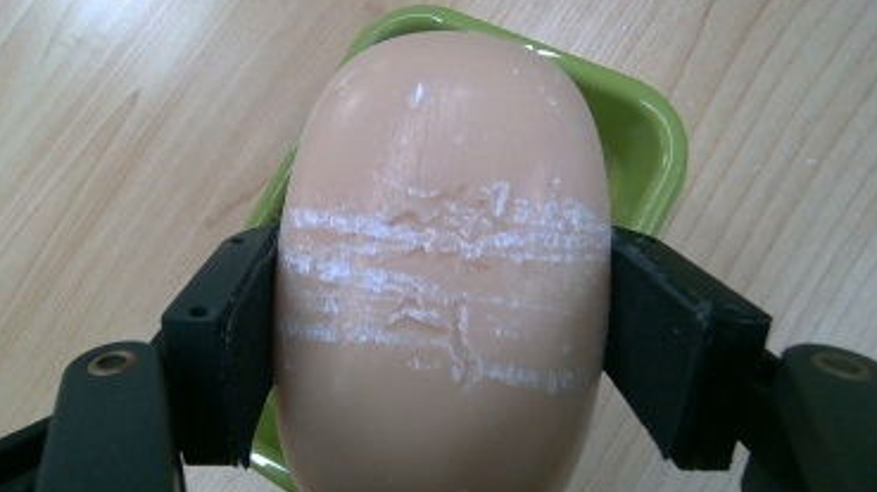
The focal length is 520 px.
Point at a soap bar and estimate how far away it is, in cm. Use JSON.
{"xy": [443, 248], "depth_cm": 7.7}
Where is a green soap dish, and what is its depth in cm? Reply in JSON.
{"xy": [640, 127], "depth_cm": 12.6}
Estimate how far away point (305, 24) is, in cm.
19.0
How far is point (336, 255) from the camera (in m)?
0.079
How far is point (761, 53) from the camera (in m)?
0.159
